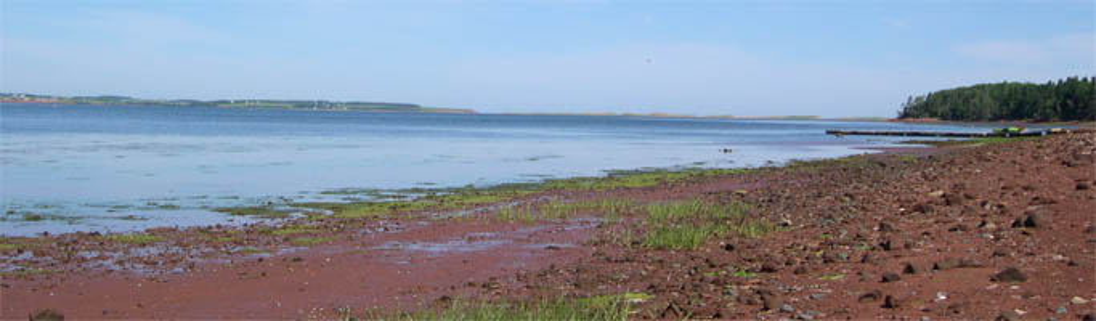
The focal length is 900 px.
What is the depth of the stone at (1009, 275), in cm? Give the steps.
Opposite edges: (991, 276), (1027, 276)
Real size ≈ 37.9 cm
Size in pixels = 1027 − 991 = 36 px
Distance = focal length × real size / size in pixels = 900 × 37.9 / 36 = 947.5 cm
